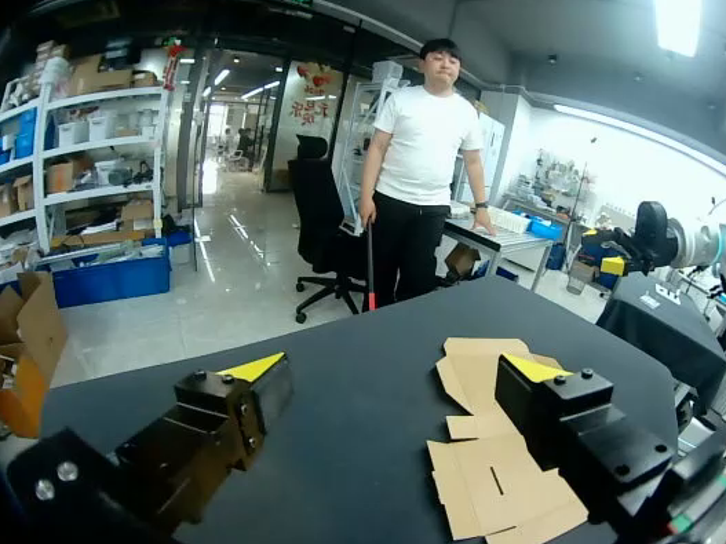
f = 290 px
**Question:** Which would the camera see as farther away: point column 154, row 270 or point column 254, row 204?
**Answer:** Point column 254, row 204.

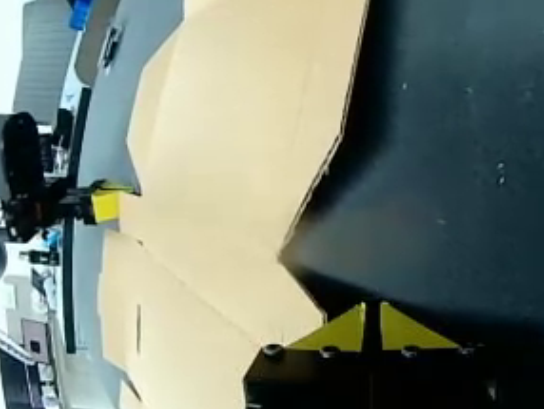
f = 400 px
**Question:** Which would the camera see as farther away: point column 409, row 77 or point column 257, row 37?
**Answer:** Point column 257, row 37.

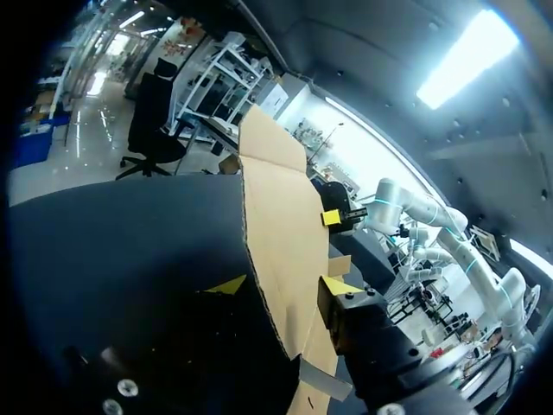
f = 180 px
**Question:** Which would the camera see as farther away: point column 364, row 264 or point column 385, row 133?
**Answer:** Point column 385, row 133.

